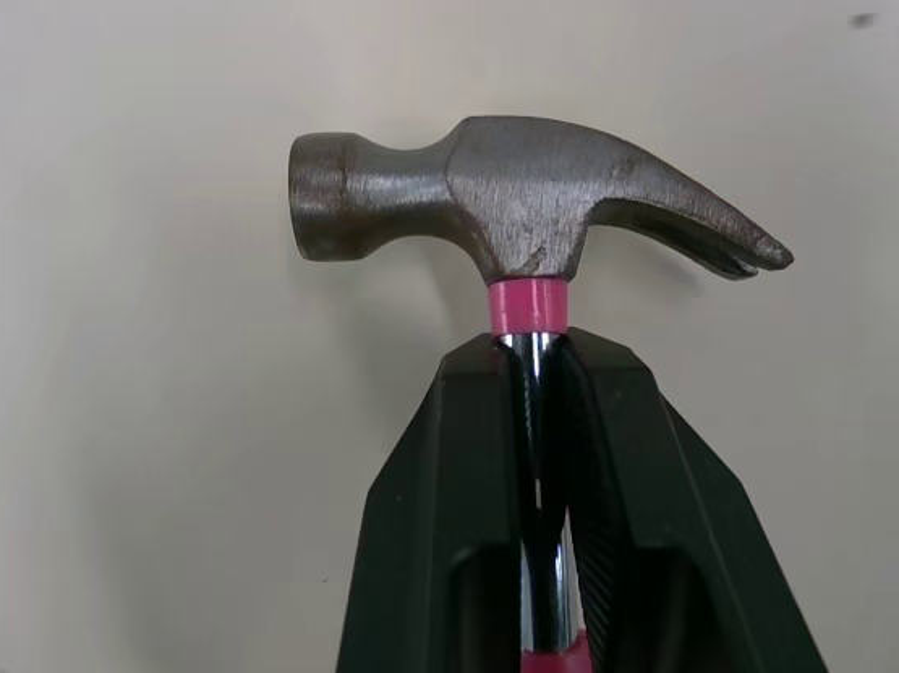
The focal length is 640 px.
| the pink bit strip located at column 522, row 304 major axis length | 0.011 metres |
